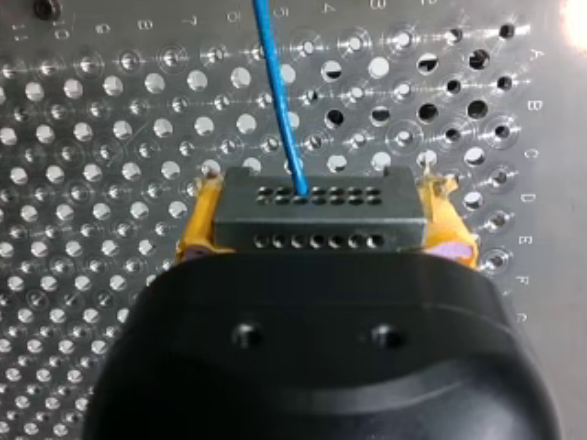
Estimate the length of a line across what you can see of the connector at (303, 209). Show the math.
Actual span ≈ 4.3 cm
Edge pixels: (217, 209), (422, 209)
Apparent span = 422 - 217 = 205 px
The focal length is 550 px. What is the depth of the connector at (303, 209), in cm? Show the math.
Distance from the camera = focal length * actual span / apparent span = 550 * 4.3 / 205 = 11.5 cm
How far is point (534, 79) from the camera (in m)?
0.224
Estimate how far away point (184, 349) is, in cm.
7.2
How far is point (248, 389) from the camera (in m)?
0.066
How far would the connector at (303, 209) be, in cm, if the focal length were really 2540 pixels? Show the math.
Distance from the camera = focal length * actual span / apparent span = 2540 * 4.3 / 205 = 53.3 cm
